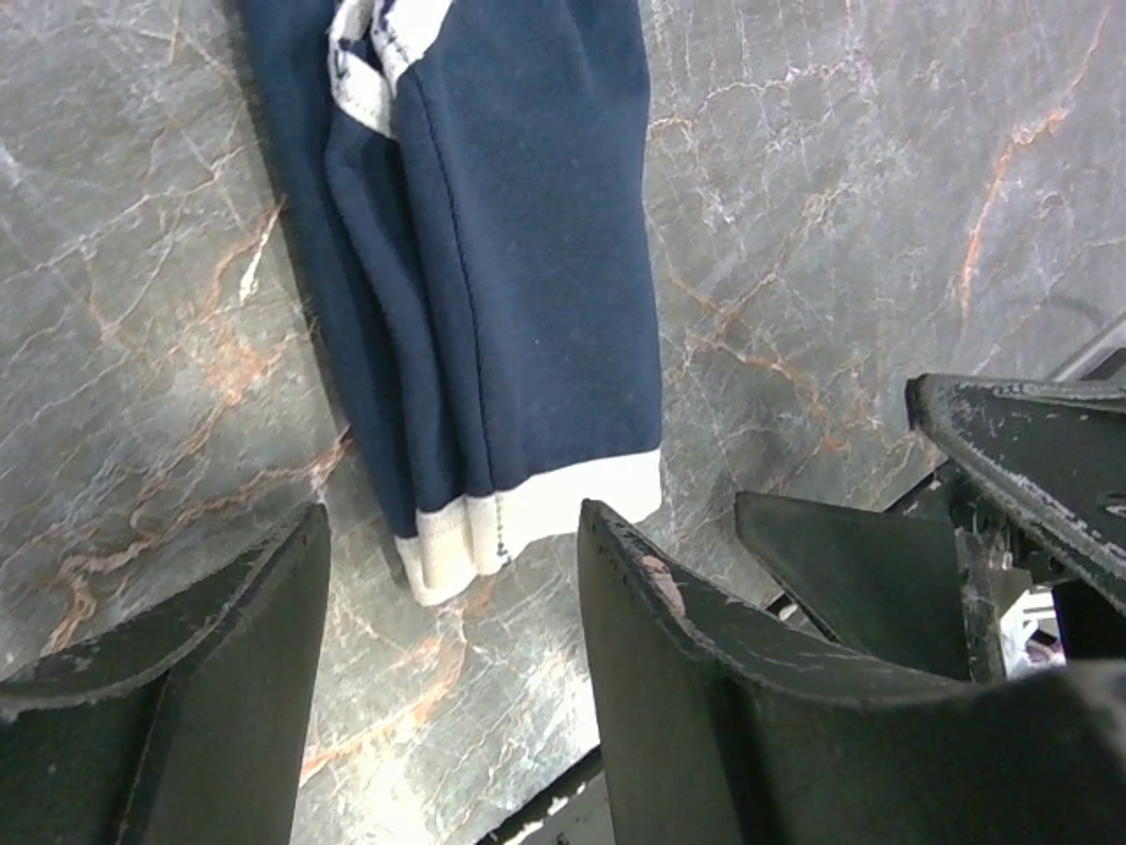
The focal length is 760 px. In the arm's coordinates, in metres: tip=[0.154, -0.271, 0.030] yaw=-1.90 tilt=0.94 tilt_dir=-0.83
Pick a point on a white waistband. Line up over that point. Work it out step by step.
White waistband: at (530, 525)
Where the gripper would land: (439, 515)
Offset right in the image: about 0.023 m
Offset up in the image: about -0.005 m
Image right, in the arm's axes = (cos(yaw), sin(yaw)) = (cos(-1.90), sin(-1.90)) = (-0.323, -0.946)
Image up, in the arm's axes = (-sin(yaw), cos(yaw)) = (0.946, -0.323)
Move = offset right * image right + offset up * image up = 0.023 * (-0.323, -0.946) + (-0.005) * (0.946, -0.323) = (-0.012, -0.020) m
Target = tip + move = (0.154, -0.271) + (-0.012, -0.020) = (0.142, -0.291) m
Distance to move = sqrt((-0.012)^2 + (-0.020)^2) = 0.023 m
Already lined up (within 0.02 m)? 0.023 >= 0.02, so no
